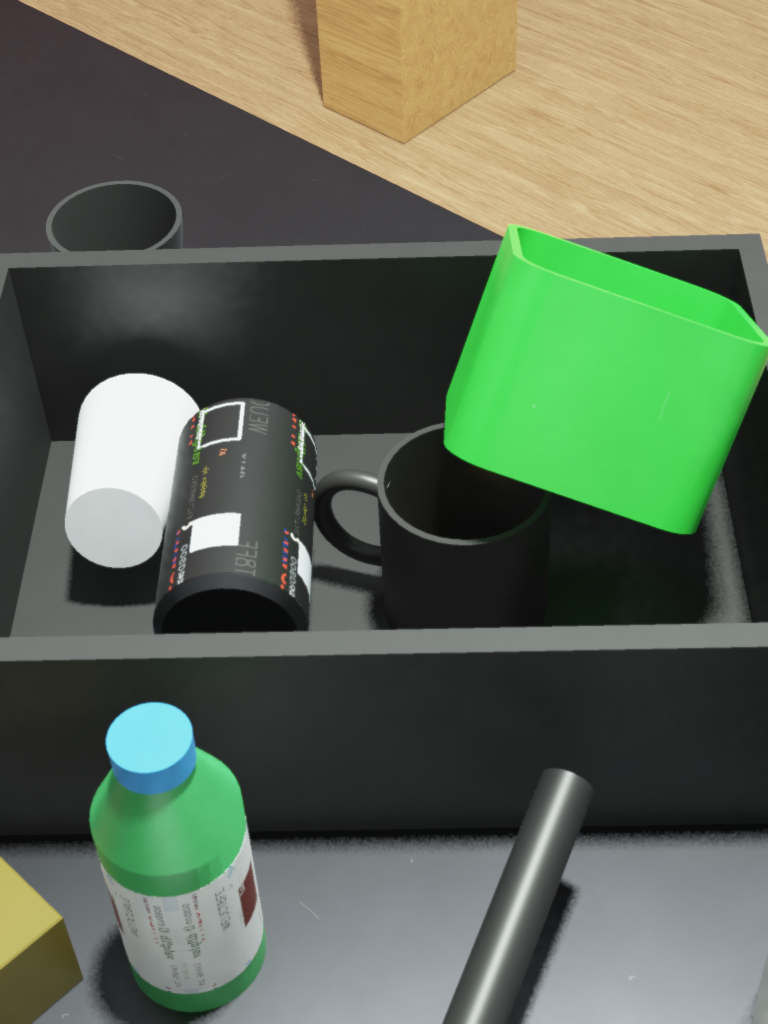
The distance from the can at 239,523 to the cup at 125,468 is 10 centimetres.
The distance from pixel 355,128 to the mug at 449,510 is 176 centimetres.
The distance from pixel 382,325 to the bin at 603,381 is 19 centimetres.
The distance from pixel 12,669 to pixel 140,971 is 13 centimetres.
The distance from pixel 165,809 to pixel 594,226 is 181 centimetres.
